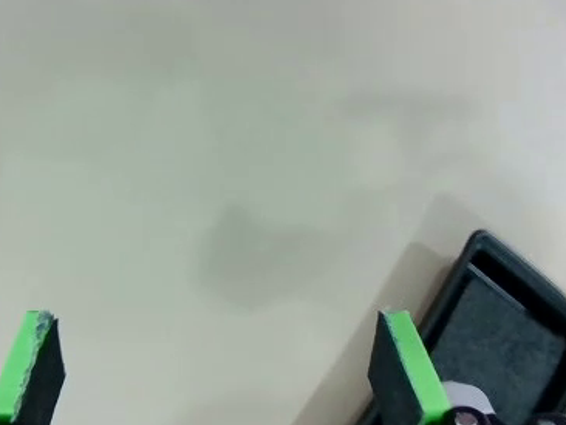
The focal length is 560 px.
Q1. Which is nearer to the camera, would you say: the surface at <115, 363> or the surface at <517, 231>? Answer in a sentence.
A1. The surface at <115, 363> is closer to the camera.

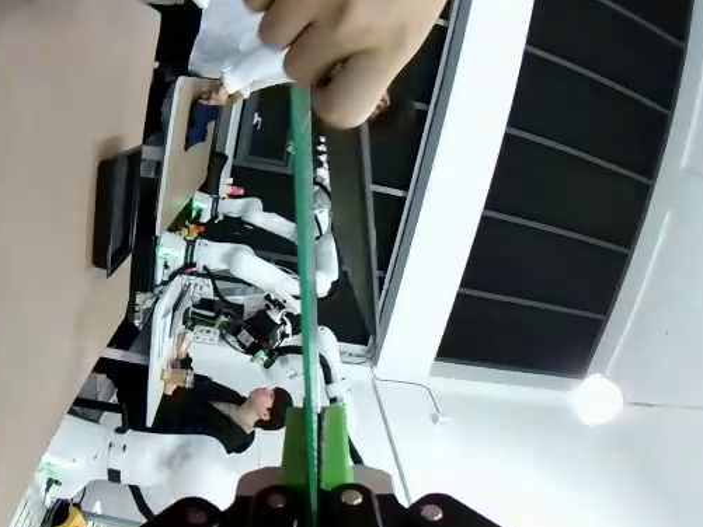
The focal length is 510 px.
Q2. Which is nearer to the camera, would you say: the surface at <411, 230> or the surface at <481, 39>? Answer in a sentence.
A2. The surface at <481, 39> is closer to the camera.

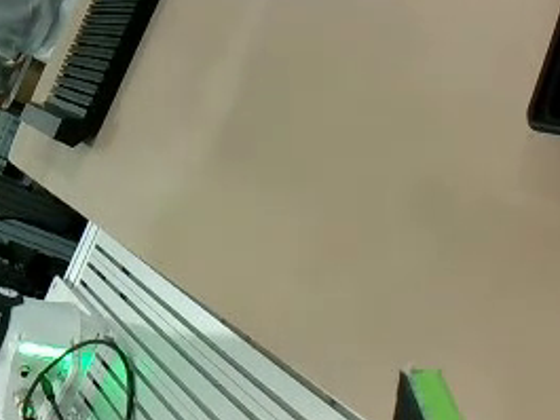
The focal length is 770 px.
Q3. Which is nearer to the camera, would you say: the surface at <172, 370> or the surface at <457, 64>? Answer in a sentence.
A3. The surface at <457, 64> is closer to the camera.

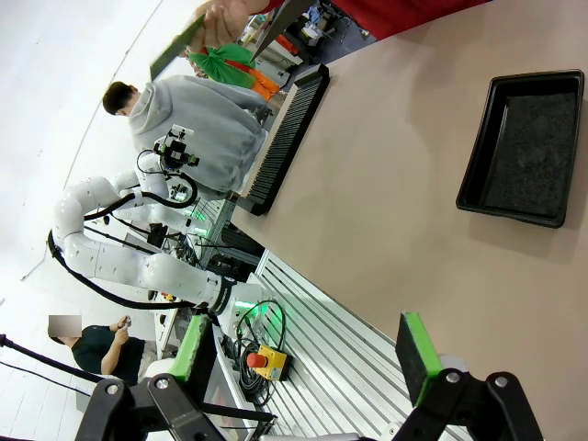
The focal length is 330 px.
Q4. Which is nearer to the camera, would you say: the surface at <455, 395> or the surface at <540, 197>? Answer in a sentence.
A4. The surface at <455, 395> is closer to the camera.

